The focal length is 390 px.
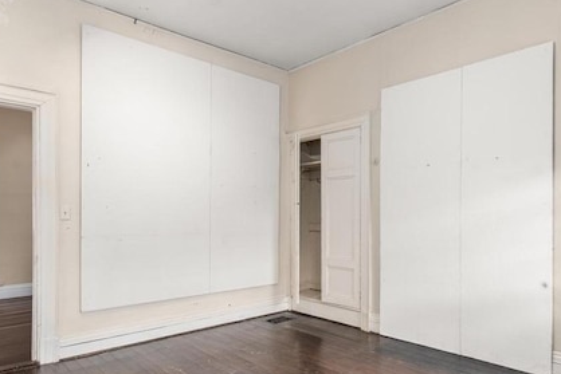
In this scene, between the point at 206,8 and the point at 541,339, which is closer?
the point at 541,339

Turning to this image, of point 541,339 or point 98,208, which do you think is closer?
point 541,339

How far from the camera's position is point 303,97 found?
5.08m

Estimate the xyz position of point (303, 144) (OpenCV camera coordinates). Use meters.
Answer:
(0.35, -0.60, 5.69)

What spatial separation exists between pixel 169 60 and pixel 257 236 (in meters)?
2.16

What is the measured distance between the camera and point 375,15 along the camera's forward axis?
3856 mm

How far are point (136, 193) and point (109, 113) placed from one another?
774 mm

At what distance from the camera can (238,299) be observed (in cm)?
464

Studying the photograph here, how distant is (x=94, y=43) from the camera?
149 inches

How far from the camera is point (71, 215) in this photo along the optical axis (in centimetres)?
359

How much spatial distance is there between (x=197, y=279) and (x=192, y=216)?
2.24ft

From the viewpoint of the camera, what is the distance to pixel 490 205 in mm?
3170

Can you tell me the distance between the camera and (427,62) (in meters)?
3.77

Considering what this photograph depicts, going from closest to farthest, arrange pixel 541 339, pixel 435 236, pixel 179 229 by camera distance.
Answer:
pixel 541 339 → pixel 435 236 → pixel 179 229

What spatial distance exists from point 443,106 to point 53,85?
3.43 meters

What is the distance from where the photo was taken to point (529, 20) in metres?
3.10

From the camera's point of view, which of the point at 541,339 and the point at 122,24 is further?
the point at 122,24

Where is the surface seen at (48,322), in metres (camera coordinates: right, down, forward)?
(-1.93, 1.15, 3.38)

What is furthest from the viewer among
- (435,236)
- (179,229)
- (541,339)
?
(179,229)

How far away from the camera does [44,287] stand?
339 centimetres

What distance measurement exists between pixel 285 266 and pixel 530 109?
328cm

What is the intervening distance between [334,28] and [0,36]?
2.90 metres

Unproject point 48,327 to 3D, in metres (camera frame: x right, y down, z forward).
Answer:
(-1.93, 1.19, 3.37)
